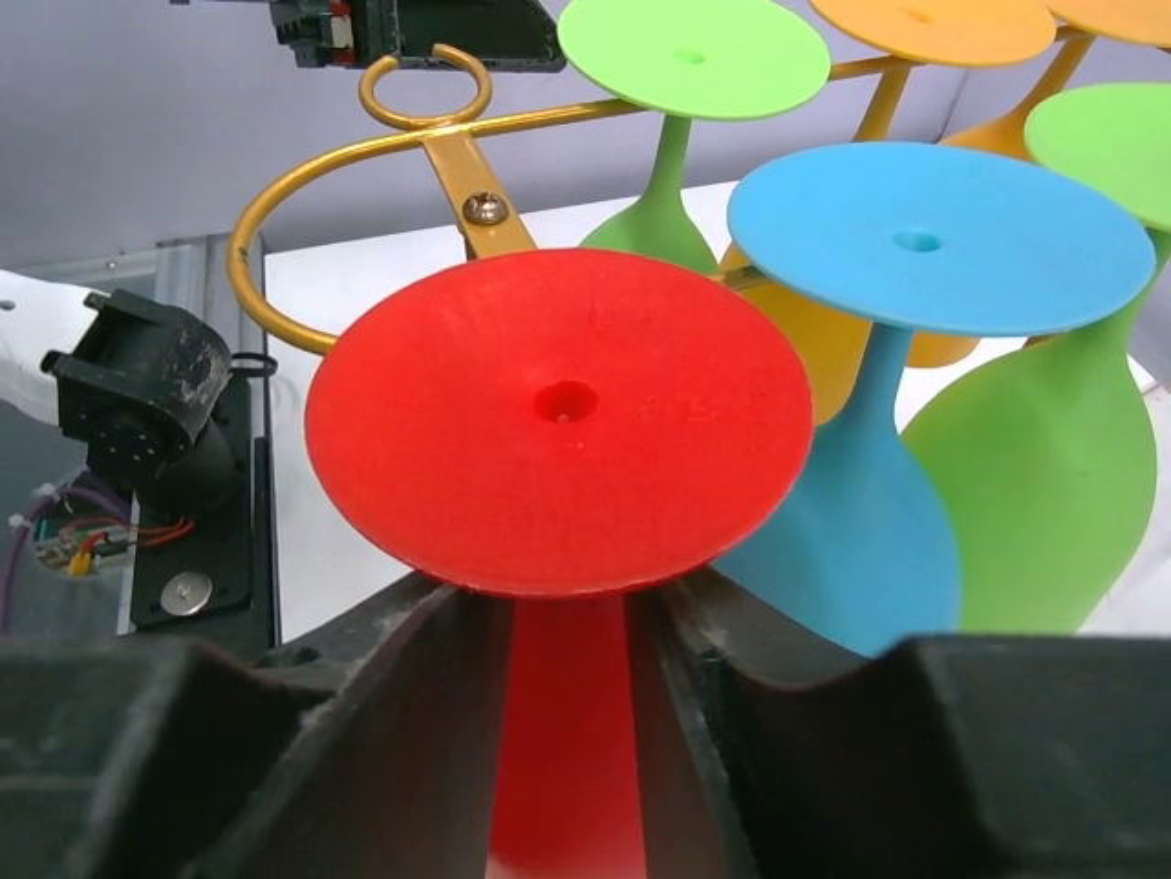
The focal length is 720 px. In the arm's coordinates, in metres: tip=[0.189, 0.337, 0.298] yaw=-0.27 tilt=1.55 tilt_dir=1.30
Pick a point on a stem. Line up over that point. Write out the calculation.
Stem: at (665, 184)
Going straight down, the gripper lands at: (568, 524)
Error right in the image: about 0.029 m
Error up in the image: about 0.126 m
Image right, in the arm's axes = (cos(yaw), sin(yaw)) = (cos(-0.27), sin(-0.27)) = (0.964, -0.267)
Image up, in the arm's axes = (-sin(yaw), cos(yaw)) = (0.267, 0.964)
Move = error right * image right + error up * image up = 0.029 * (0.964, -0.267) + 0.126 * (0.267, 0.964) = (0.062, 0.114) m
Target = tip + move = (0.189, 0.337) + (0.062, 0.114) = (0.251, 0.451) m
Length of the move = sqrt(0.062^2 + 0.114^2) = 0.130 m
Lined up to begin with (within 0.02 m)? 0.130 >= 0.02, so no
